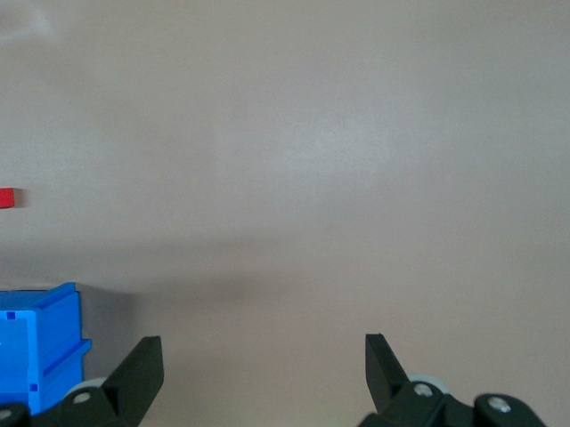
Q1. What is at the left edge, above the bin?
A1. It is a small red block, partly cut off by the edge of the picture.

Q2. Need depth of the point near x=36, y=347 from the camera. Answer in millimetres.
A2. About 523 mm

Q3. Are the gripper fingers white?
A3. No, they're black.

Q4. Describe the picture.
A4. A robot gripper's two black fingers are over a plain light grey surface, with a blue plastic bin and a small red block at the left edge.

